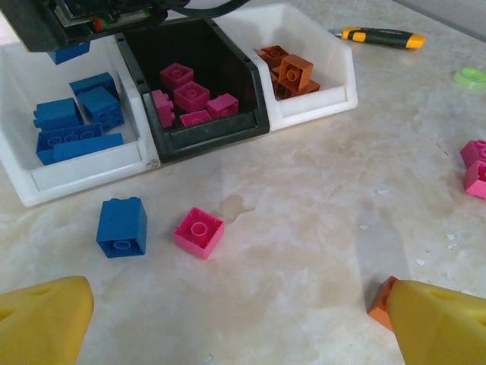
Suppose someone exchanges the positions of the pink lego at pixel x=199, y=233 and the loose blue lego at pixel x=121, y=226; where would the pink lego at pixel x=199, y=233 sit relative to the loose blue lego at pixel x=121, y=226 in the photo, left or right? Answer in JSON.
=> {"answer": "left"}
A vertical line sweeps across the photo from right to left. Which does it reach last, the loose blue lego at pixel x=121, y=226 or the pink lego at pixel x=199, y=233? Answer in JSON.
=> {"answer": "the loose blue lego"}
